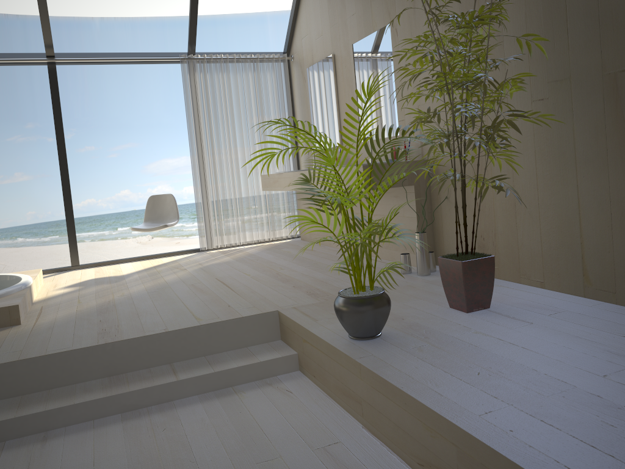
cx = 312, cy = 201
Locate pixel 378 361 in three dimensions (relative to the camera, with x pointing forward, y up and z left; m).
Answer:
(2.13, -0.63, -0.26)

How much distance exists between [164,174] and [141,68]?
305 cm

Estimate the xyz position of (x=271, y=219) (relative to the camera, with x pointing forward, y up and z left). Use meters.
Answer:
(6.10, -0.20, 0.47)

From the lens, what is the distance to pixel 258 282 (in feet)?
12.9

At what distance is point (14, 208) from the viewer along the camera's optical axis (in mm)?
14097

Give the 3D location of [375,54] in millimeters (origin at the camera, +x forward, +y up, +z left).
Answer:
(4431, 1208, -513)

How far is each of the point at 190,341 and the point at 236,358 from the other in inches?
10.5

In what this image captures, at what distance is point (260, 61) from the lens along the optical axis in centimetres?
601

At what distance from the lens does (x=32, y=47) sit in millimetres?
14301

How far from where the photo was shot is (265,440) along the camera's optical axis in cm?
212

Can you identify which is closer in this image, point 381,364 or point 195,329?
point 381,364

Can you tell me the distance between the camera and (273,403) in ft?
8.06

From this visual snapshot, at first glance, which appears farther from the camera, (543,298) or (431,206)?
(431,206)

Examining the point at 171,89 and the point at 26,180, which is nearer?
the point at 26,180

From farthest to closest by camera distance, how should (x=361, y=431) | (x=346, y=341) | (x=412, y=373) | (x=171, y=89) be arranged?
(x=171, y=89)
(x=346, y=341)
(x=361, y=431)
(x=412, y=373)

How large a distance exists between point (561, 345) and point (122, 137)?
48.4ft

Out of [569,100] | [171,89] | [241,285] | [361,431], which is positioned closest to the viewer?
[361,431]

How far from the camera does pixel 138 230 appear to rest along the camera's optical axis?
16.6 ft

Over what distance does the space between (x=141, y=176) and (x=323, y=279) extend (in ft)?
41.6

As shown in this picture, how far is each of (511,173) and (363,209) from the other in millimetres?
1662

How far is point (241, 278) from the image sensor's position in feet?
13.6

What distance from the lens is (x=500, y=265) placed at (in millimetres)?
3305

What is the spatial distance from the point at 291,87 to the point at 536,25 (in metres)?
3.68
